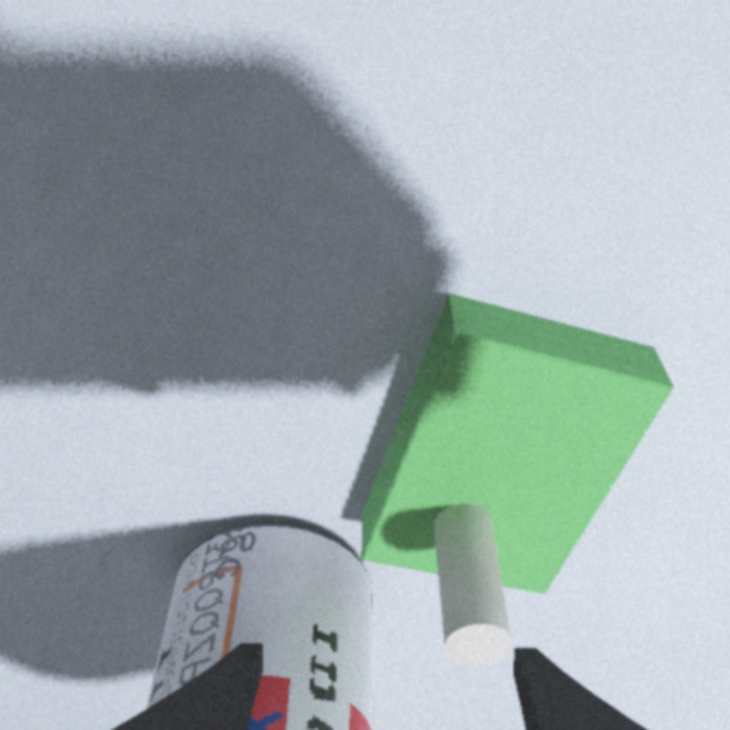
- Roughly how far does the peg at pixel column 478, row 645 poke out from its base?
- 34 mm
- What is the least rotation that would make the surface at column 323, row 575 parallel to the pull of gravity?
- 0 deg
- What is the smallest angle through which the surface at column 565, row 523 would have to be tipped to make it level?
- 0 deg
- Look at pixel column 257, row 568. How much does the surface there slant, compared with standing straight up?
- 0 deg
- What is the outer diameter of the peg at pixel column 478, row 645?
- 14 mm
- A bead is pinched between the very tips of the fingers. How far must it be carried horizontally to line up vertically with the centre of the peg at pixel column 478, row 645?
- 36 mm
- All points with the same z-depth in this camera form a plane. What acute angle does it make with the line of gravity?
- 56 deg
